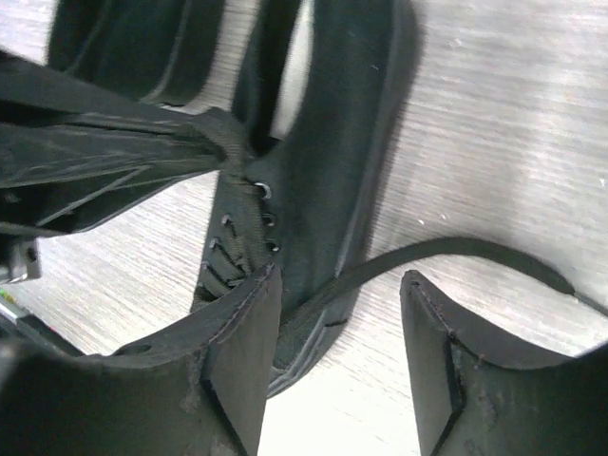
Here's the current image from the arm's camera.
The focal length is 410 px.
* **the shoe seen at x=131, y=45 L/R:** left
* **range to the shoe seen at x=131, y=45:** 222 mm
